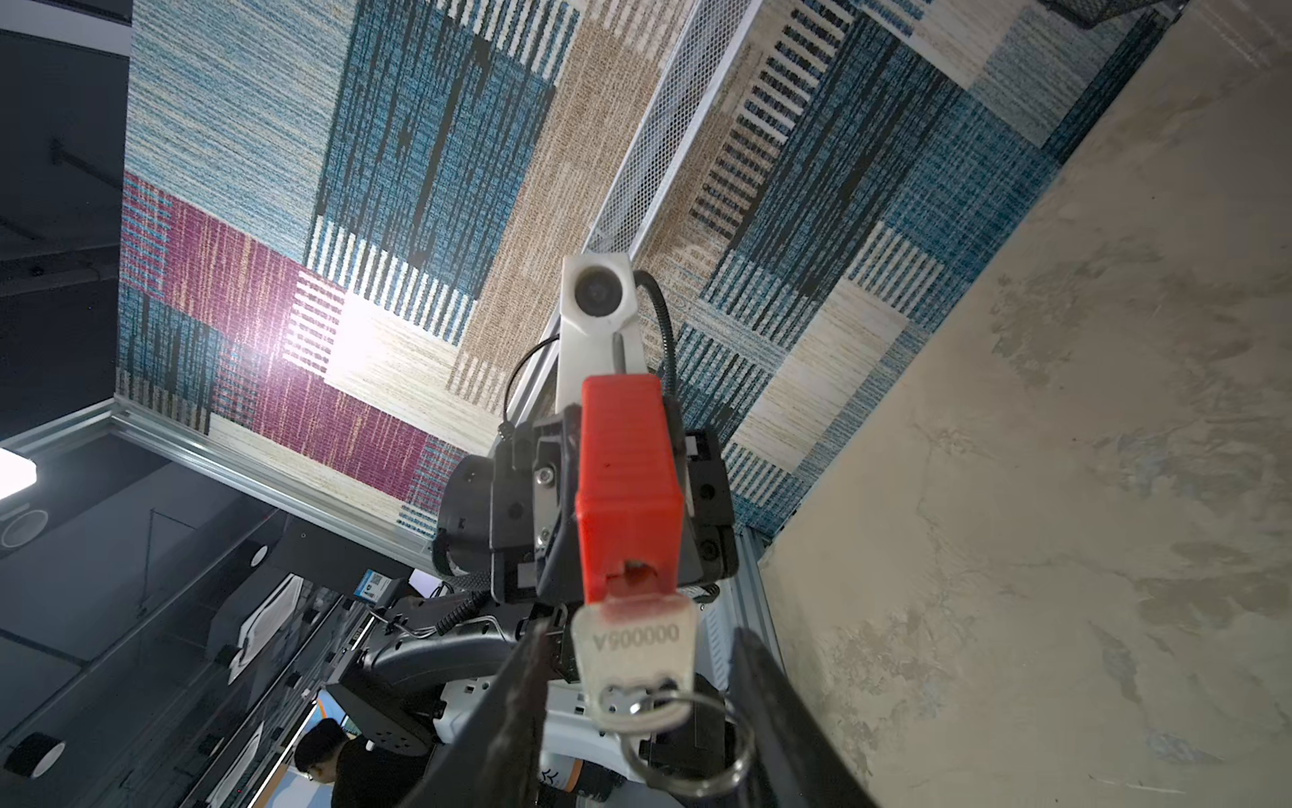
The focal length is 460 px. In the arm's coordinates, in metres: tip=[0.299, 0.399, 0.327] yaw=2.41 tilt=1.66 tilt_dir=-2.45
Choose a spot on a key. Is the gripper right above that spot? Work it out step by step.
Key: at (634, 635)
Where the gripper would land: (634, 658)
Offset right in the picture: about 0.009 m
Offset up in the picture: about -0.005 m (measured parallel to the ground, though from here the point appears above the landing spot)
Picture right, in the arm's axes = (cos(yaw), sin(yaw)) = (cos(2.41), sin(2.41)) = (-0.744, 0.668)
Picture up, in the arm's axes = (-sin(yaw), cos(yaw)) = (-0.668, -0.744)
Move = offset right * picture right + offset up * picture up = 0.009 * (-0.744, 0.668) + (-0.005) * (-0.668, -0.744) = (-0.003, 0.010) m
Goal = tip + move = (0.299, 0.399) + (-0.003, 0.010) = (0.296, 0.409) m
Distance to move = sqrt((-0.003)^2 + 0.010^2) = 0.010 m
Lined up (within 0.02 m)? 0.010 < 0.02, so yes
